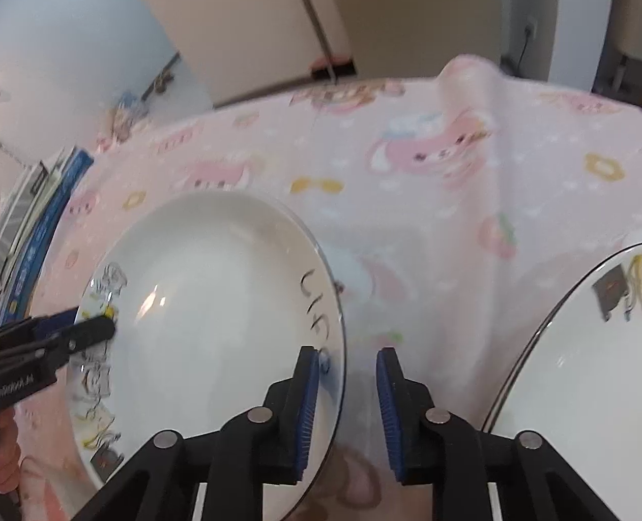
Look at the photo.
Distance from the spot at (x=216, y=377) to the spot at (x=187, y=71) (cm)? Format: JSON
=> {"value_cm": 317.0}
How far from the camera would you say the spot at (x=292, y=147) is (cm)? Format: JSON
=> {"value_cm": 21.5}
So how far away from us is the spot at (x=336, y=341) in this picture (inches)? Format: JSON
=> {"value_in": 4.7}
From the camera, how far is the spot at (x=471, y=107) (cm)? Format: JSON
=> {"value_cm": 16.5}
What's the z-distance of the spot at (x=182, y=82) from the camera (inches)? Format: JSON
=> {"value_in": 89.7}
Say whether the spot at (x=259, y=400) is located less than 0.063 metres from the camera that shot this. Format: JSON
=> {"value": false}
